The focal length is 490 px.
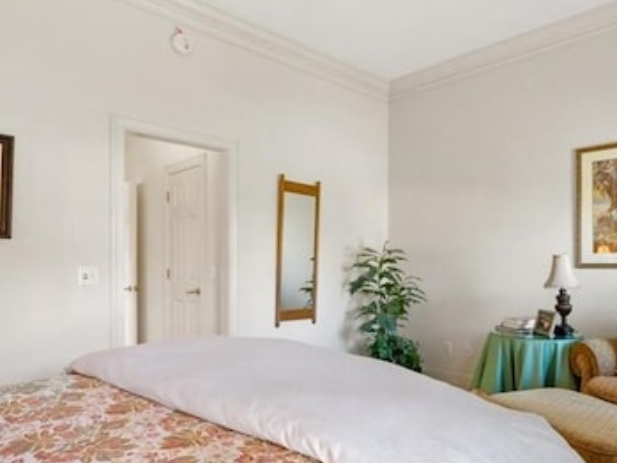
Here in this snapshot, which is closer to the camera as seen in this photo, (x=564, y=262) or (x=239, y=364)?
(x=239, y=364)

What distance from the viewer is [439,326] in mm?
4259

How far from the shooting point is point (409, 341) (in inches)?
165

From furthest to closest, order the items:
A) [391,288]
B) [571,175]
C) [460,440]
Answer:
[391,288], [571,175], [460,440]

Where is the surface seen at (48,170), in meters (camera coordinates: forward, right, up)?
(2.86, -1.43, 0.33)

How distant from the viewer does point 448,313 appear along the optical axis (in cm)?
419

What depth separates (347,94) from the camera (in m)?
4.49

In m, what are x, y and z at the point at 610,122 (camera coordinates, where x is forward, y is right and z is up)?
(3.31, 2.12, 0.75)

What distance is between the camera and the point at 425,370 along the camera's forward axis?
14.3 feet

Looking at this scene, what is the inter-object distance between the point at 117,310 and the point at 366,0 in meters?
2.58

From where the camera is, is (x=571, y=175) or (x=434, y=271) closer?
(x=571, y=175)

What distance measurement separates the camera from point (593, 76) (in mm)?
3435

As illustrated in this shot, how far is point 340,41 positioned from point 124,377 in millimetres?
3199

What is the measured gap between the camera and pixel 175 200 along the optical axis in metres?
4.40

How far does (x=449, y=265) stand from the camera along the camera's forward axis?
13.8 feet

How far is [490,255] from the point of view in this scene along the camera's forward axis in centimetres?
390

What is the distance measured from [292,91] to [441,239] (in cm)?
179

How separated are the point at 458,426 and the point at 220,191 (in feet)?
9.63

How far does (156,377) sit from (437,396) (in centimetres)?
85

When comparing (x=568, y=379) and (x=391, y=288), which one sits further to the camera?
(x=391, y=288)

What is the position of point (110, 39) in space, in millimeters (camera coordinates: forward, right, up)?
(3138, -1178, 1141)

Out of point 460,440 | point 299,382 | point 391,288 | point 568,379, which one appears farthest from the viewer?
point 391,288

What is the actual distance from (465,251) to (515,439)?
10.3 feet
